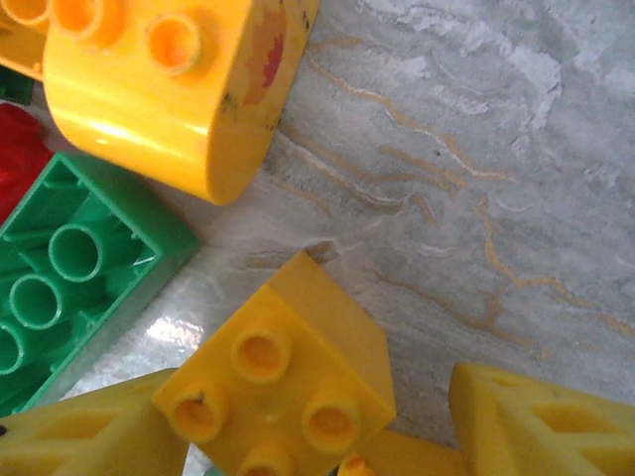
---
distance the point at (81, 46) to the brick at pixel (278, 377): 62 mm.
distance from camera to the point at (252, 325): 63 mm.
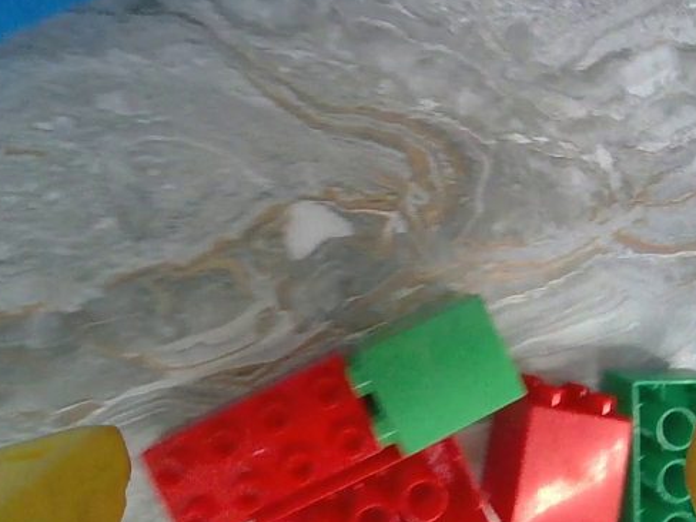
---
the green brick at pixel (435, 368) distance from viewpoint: 154 mm.
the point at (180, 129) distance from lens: 186 mm.
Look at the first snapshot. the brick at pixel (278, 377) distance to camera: 61 mm.
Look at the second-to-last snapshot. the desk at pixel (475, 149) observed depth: 93 mm.
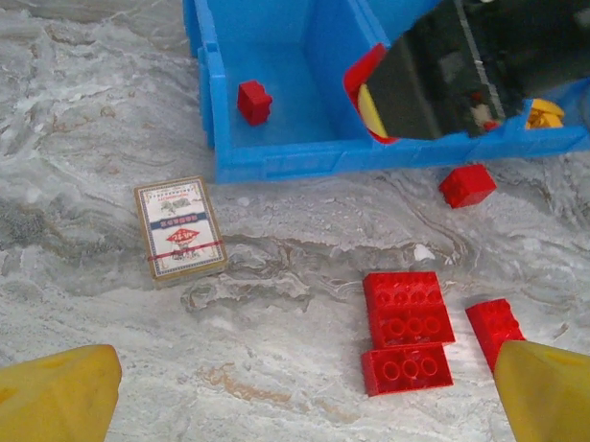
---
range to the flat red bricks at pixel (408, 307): 309 mm.
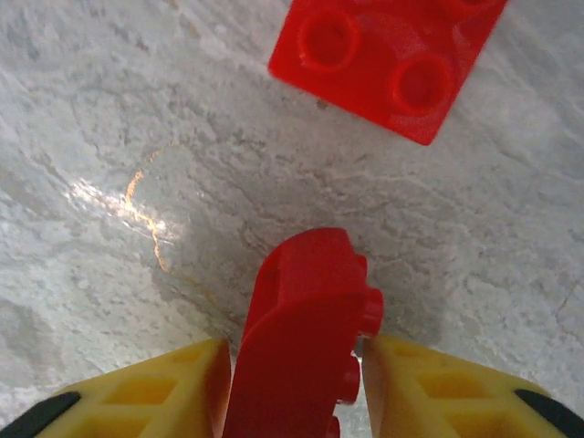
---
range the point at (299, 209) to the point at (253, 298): 24 mm.
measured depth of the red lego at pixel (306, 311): 63 mm.
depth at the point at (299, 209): 86 mm.
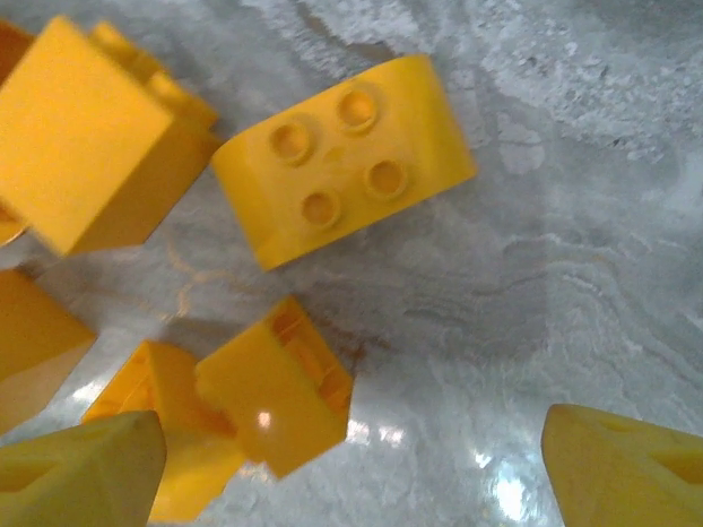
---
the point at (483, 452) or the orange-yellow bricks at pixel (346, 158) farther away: The point at (483, 452).
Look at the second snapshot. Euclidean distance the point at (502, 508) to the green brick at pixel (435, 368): 50 mm.
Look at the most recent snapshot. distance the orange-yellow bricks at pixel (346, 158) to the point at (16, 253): 102 mm.
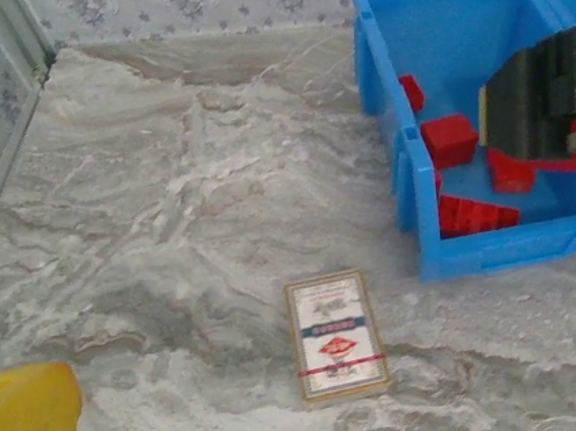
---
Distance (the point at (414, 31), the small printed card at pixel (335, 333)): 279 mm.
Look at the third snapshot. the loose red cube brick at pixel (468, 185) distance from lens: 379 mm.
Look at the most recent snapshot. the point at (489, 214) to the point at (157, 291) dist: 267 mm.
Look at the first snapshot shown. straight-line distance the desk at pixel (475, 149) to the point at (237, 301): 73 mm.
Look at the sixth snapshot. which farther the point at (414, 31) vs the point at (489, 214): The point at (414, 31).
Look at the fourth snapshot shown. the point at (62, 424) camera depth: 55 mm.
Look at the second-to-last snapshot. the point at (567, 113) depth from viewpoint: 114 mm.
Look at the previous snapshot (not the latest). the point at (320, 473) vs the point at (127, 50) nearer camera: The point at (127, 50).
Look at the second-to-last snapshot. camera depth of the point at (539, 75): 114 mm.
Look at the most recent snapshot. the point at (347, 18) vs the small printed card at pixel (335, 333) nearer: The small printed card at pixel (335, 333).
